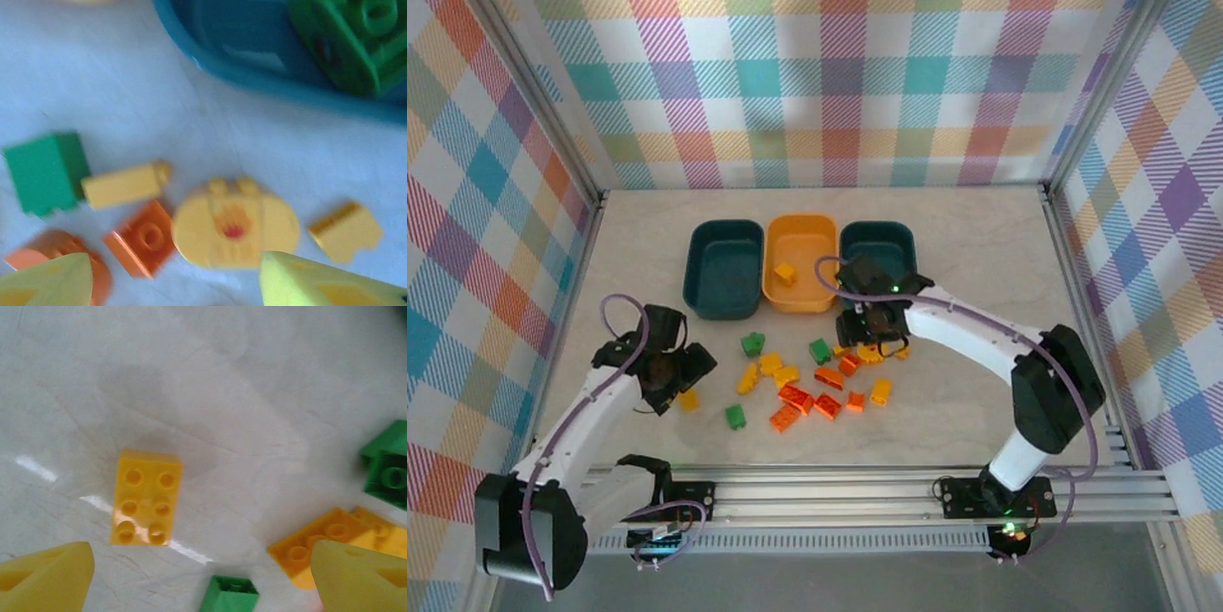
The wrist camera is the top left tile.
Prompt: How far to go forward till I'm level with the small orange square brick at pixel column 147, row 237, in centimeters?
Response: 6.0 centimeters more.

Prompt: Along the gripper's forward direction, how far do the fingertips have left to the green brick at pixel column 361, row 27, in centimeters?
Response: Close to 6.6 centimeters.

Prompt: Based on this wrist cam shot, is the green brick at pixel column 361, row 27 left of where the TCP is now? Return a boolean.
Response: false

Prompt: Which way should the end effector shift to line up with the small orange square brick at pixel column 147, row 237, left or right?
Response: It's left for the small orange square brick at pixel column 147, row 237.

